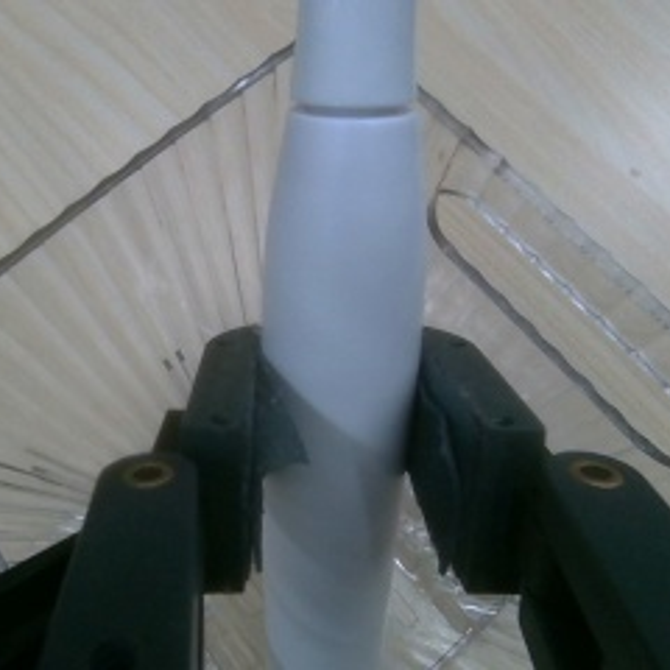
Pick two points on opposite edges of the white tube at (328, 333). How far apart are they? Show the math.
True size ≈ 2.2 cm
Edges: (263, 330), (419, 338)
Size in the image = sqrt((419 - 263)^2 + (338 - 330)^2) = 156 px
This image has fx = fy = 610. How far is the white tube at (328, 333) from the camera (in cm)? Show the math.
Depth = focal length * true size / size in the image = 610 * 2.2 / 156 = 8.6 cm
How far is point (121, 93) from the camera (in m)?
0.22
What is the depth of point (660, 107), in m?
0.22
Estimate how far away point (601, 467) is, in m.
0.07
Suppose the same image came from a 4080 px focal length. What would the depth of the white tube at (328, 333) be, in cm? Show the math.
Depth = focal length * true size / size in the image = 4080 * 2.2 / 156 = 57.5 cm
